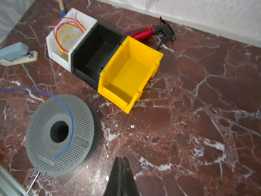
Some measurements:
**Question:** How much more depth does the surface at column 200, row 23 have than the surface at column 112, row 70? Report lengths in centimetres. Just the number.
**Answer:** 10.6

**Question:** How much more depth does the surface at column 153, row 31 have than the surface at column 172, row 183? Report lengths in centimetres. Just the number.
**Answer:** 8.8

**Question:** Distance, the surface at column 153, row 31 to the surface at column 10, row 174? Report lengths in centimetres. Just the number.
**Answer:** 64.6

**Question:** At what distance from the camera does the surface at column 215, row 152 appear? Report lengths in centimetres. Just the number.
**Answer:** 32.0

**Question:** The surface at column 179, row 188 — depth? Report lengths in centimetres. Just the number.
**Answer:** 29.9

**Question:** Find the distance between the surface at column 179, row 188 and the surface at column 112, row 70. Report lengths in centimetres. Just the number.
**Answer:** 35.2

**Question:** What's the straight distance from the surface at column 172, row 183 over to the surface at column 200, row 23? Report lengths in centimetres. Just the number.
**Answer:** 51.6

